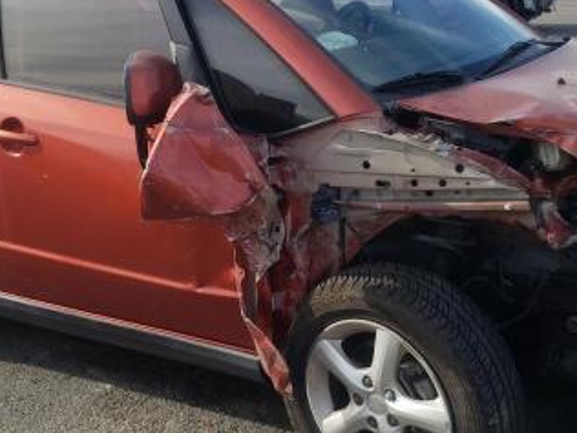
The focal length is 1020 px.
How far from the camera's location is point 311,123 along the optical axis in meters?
3.05

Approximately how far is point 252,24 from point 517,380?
1.34 meters

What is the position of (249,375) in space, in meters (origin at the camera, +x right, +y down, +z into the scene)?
(-0.13, 0.52, 3.32)

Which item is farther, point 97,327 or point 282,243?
point 97,327

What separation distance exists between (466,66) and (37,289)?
68.8 inches

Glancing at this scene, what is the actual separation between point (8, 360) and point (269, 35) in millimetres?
1947

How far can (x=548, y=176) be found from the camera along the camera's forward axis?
9.57 feet

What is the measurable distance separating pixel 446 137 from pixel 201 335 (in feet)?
3.46

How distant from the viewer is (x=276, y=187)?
3.04 metres

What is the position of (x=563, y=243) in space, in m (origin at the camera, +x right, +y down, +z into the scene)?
(0.76, 0.08, 2.81)

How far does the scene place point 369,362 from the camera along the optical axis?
318 centimetres

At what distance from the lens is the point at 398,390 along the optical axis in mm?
3010

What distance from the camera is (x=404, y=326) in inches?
112

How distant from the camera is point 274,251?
3.06 m

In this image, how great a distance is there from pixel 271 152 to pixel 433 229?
557 millimetres

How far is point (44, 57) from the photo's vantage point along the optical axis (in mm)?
3571

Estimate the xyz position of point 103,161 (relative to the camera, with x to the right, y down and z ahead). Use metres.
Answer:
(-0.61, -0.18, 3.33)

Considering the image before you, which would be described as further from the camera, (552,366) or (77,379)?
(77,379)

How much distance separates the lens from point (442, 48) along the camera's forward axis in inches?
143

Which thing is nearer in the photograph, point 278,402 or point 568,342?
point 568,342

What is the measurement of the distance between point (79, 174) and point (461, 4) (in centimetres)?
170
